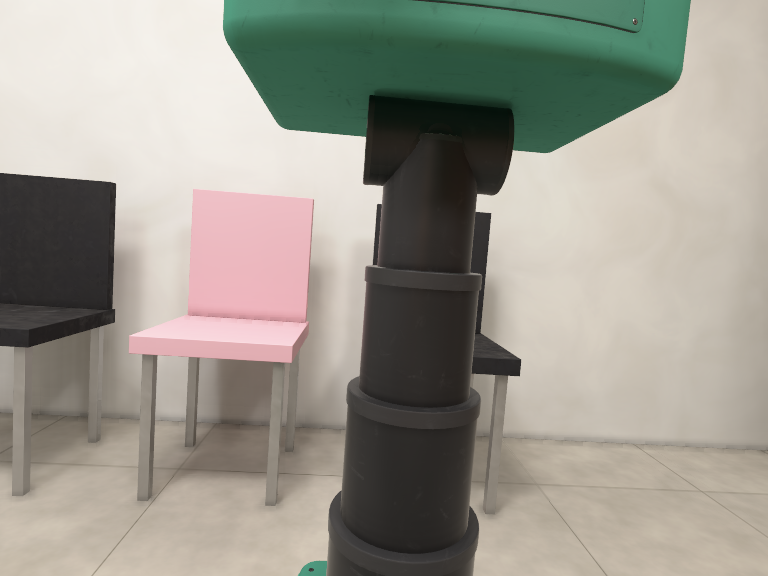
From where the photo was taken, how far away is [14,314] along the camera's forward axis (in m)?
1.408

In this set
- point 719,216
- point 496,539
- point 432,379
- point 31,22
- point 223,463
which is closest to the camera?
point 432,379

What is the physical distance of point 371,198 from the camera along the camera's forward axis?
6.087ft

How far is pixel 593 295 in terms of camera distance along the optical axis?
194.2cm

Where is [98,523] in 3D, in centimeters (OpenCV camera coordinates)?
(-74.1, 61.1, 118.2)

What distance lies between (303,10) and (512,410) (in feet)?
6.203

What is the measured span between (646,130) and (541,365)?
1.077 metres

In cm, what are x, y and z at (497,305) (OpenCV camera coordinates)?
(47.9, 7.4, 192.1)

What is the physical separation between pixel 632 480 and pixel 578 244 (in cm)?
92.6

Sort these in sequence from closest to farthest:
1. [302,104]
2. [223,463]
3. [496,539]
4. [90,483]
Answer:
[302,104], [496,539], [90,483], [223,463]

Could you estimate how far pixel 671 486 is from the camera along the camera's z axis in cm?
163.0

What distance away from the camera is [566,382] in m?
1.966

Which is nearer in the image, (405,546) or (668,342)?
(405,546)

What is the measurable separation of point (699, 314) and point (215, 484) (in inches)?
80.20

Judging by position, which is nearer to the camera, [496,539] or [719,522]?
[496,539]

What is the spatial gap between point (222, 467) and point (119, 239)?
98.6cm

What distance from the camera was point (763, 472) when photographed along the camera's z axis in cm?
180.9

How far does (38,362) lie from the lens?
5.997 ft

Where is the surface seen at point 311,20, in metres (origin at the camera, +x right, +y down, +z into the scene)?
(-0.052, -0.192, 0.327)

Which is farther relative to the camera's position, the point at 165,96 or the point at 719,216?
the point at 719,216

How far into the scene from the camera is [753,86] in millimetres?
1913

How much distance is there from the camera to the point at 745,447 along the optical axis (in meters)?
2.039

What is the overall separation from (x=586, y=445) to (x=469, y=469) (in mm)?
1753
